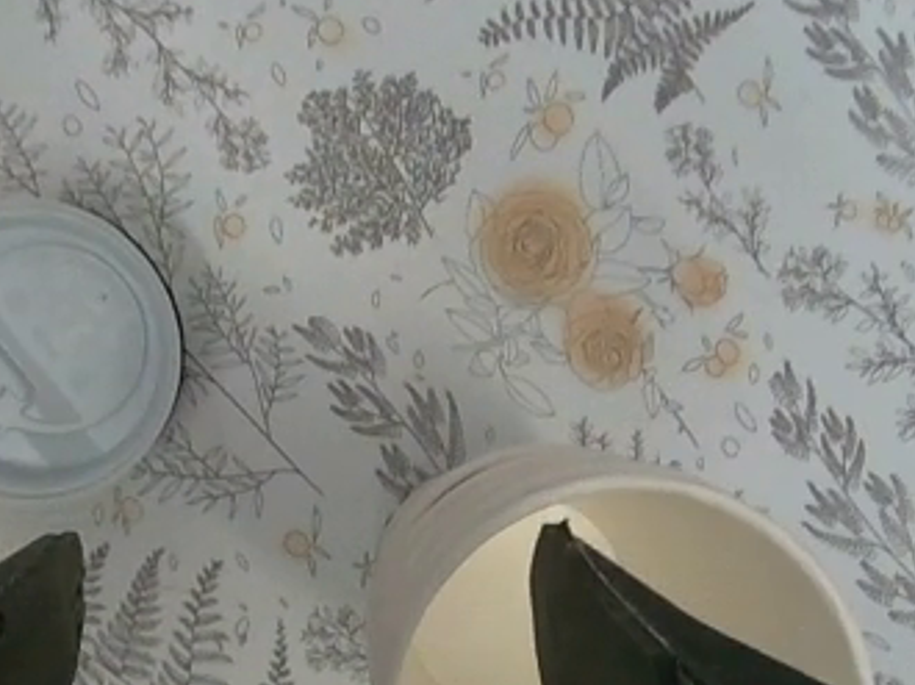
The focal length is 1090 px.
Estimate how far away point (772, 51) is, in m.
0.368
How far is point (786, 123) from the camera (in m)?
0.369
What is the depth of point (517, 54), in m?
0.364
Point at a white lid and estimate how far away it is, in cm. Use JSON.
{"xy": [23, 328], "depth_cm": 33.3}
